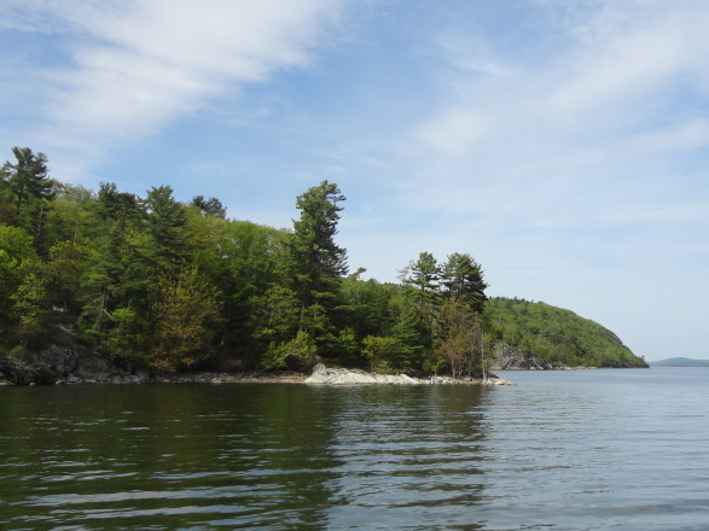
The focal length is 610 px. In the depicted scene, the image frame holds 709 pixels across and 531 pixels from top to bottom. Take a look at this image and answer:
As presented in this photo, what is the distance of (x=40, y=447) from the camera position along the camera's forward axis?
952 inches

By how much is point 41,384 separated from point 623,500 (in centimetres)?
7162

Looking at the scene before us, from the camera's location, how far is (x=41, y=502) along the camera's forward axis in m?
15.4

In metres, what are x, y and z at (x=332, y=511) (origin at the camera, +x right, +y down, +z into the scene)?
(-0.45, 5.84, 14.41)

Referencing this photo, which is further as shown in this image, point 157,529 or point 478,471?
point 478,471

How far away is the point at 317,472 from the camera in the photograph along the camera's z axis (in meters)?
19.2

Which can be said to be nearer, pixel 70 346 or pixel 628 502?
pixel 628 502

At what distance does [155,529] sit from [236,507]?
7.26ft

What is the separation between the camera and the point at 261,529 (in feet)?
42.3

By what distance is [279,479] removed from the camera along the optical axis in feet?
59.2

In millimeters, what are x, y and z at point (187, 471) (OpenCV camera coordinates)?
(-5085, 6464, 19467)

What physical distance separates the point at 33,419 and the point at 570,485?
2845 cm

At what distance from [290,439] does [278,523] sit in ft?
44.9

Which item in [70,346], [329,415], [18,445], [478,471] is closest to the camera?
[478,471]

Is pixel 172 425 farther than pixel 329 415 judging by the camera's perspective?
No

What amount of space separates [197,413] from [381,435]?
14.8 m

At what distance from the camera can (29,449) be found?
77.3 feet

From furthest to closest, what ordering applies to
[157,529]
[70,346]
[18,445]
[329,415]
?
[70,346]
[329,415]
[18,445]
[157,529]

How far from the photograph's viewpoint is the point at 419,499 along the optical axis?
15695 mm

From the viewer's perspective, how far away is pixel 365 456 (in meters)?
22.3

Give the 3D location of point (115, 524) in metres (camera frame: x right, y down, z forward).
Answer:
(-5.03, 5.57, 13.47)

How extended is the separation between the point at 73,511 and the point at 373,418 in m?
23.9

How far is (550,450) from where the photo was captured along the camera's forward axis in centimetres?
2405
